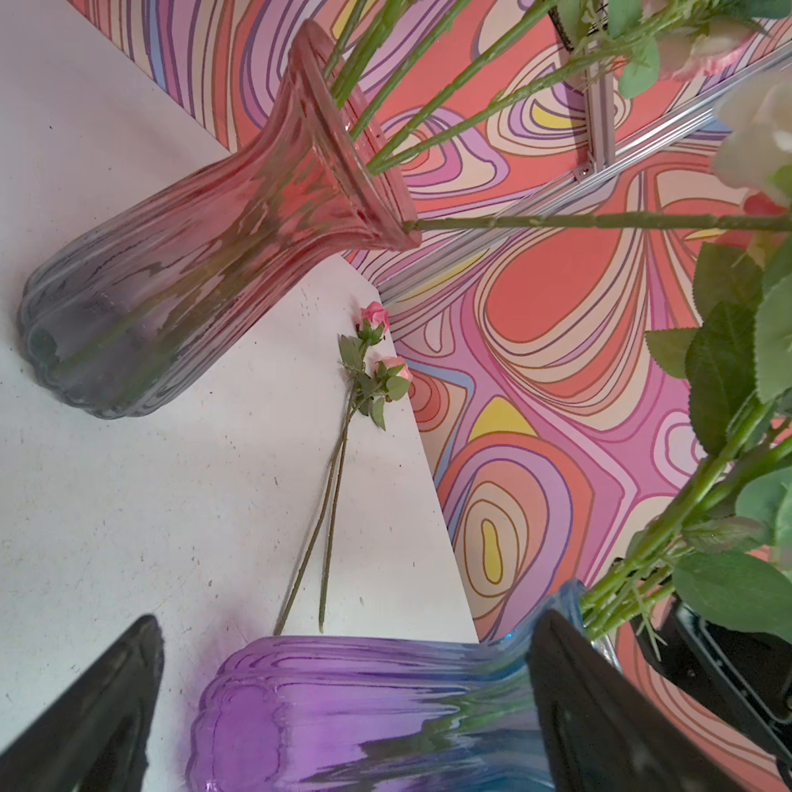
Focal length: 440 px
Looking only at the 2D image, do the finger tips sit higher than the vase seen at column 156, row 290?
no

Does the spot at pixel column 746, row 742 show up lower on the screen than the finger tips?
yes

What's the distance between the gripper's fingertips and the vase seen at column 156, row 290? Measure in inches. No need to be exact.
about 7 in

